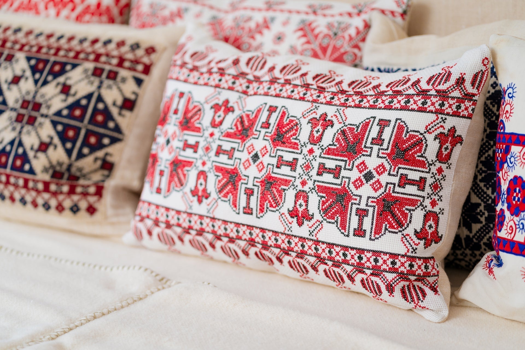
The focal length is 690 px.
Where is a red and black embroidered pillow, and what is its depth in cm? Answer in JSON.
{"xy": [316, 168], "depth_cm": 96.6}
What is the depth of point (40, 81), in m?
1.217
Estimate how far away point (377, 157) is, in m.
0.936
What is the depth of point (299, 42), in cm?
119.9
